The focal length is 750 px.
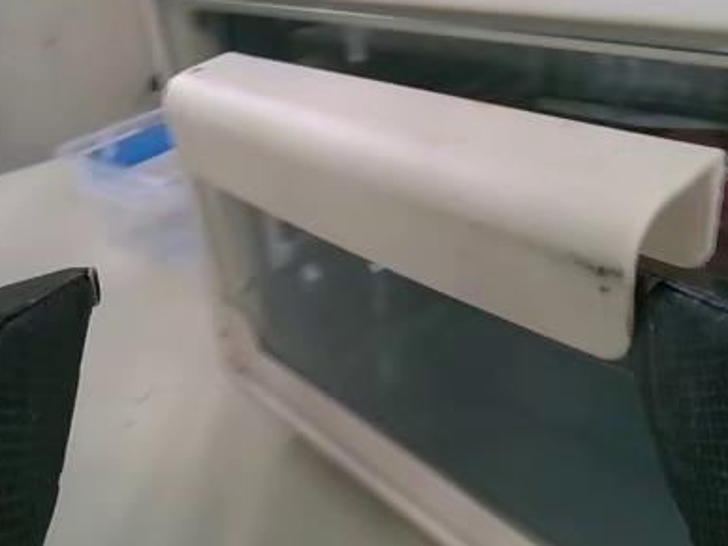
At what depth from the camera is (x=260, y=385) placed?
302 millimetres

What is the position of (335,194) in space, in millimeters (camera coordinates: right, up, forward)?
(-5, 15, 139)

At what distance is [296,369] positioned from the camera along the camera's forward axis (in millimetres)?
293

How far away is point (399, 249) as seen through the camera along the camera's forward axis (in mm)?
131

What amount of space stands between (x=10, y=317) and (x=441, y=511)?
182 mm

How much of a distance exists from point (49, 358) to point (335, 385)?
21.5 centimetres

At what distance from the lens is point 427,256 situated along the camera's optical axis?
124 millimetres

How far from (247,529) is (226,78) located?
0.619 ft

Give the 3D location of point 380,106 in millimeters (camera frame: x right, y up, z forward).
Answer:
(3, 32, 143)

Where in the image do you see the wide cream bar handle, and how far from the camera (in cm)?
(439, 185), 11.5 cm

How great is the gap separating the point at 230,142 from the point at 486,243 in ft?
0.256

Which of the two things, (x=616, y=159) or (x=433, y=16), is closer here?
(x=616, y=159)

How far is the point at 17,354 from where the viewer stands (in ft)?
0.246

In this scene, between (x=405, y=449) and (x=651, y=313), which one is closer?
(x=651, y=313)

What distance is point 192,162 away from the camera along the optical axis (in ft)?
0.610

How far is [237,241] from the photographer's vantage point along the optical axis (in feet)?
0.919

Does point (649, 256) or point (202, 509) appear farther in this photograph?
point (202, 509)

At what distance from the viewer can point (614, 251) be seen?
0.305 ft
